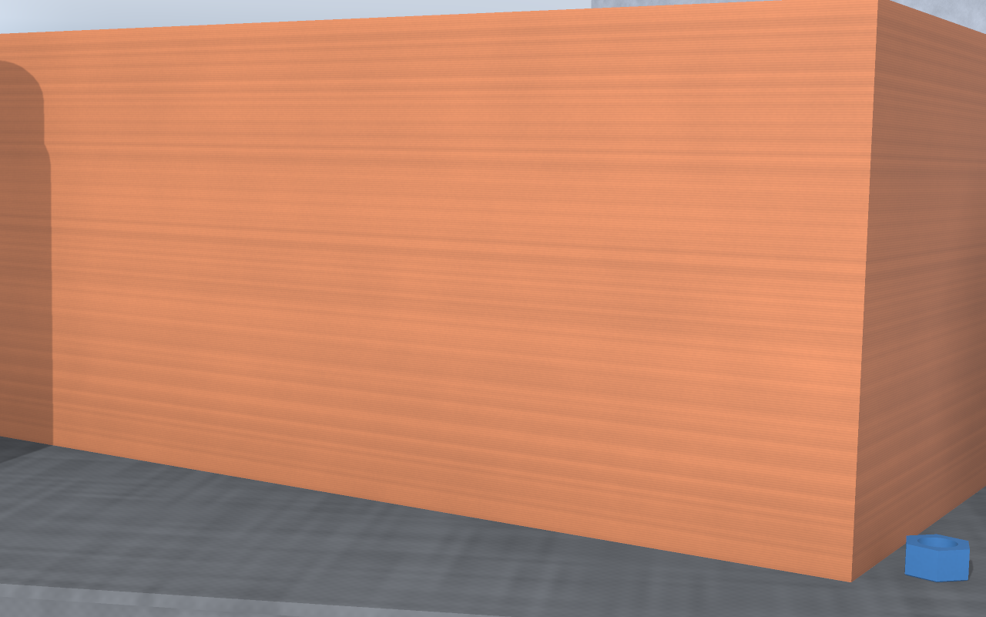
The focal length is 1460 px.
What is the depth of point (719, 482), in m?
0.32
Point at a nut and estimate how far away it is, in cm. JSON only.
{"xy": [937, 557], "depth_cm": 30.5}
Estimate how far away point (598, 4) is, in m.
6.00
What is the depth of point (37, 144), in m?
0.42
